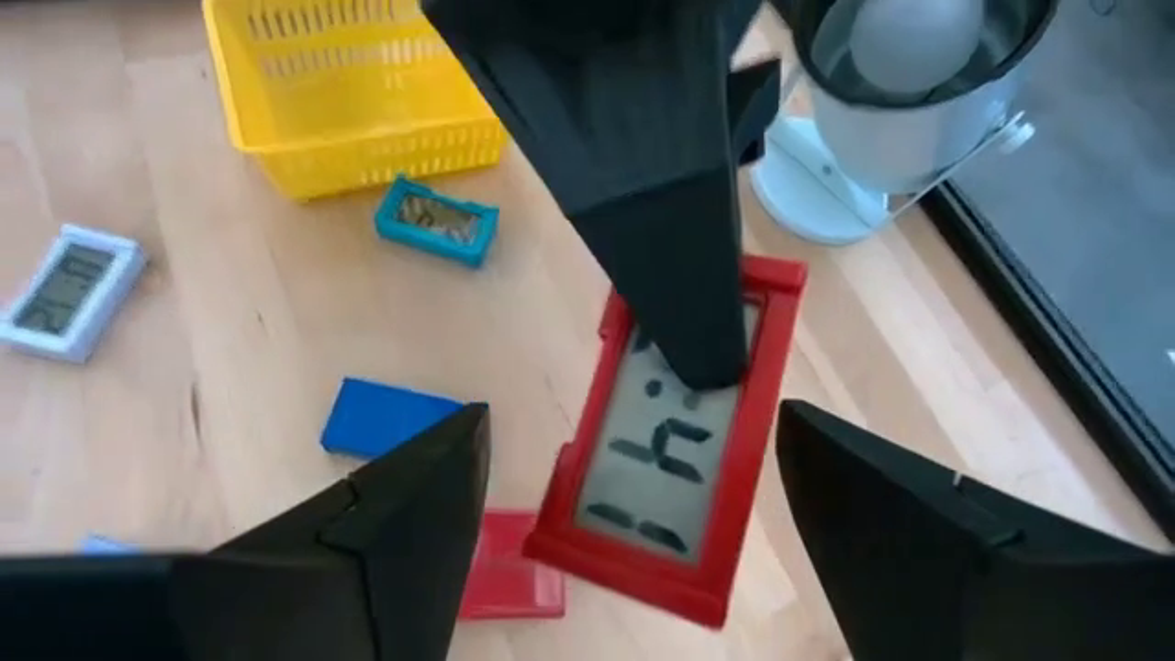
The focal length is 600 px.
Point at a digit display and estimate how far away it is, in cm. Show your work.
Pixel: (423, 212)
Endpoints: (401, 204), (474, 231)
Span in pixels = sqrt((474 - 401)**2 + (231 - 204)**2) = 78 px
Actual span ~ 4.3 cm
Distance from the camera = focal length * actual span / span in pixels = 600 * 4.3 / 78 = 33.1 cm
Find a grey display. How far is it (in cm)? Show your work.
Pixel: (647, 496)
Endpoints: (634, 542), (683, 384)
Span in pixels = sqrt((683 - 634)**2 + (542 - 384)**2) = 165 px
Actual span ~ 2.7 cm
Distance from the camera = focal length * actual span / span in pixels = 600 * 2.7 / 165 = 9.8 cm
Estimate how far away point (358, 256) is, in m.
0.331
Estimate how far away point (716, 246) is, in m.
0.088
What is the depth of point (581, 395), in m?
0.322
